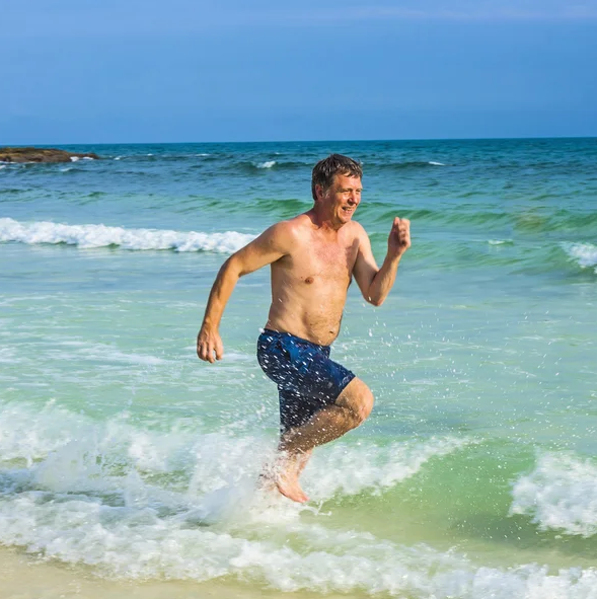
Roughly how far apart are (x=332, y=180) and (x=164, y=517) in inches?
70.1

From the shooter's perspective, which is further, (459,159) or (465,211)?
(459,159)

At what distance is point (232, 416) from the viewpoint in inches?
239

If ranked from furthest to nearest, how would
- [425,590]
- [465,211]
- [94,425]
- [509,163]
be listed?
[509,163]
[465,211]
[94,425]
[425,590]

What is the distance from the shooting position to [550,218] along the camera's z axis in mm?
18790

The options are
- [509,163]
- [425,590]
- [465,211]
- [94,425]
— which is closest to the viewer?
[425,590]

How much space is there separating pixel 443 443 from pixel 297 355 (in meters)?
1.57

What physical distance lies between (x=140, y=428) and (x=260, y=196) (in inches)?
825

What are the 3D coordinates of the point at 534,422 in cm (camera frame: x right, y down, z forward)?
(146, 76, 584)

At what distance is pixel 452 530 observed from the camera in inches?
172

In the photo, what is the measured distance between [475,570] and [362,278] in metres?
1.45

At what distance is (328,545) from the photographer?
4.16 metres

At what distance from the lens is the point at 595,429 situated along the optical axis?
18.4 feet

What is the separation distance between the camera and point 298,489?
4.58 metres

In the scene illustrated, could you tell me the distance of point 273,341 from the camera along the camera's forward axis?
14.4 feet

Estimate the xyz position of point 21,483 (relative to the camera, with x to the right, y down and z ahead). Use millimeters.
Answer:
(-1466, 978, 5001)

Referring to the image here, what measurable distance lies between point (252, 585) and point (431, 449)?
6.12 ft

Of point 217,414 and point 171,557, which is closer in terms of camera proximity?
point 171,557

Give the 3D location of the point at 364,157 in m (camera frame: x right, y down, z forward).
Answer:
(3.78, -8.15, 54.23)

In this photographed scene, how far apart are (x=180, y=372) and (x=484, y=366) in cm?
232

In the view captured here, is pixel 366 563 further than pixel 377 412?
No

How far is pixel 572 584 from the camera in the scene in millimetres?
3679

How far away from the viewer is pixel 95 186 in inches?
1341
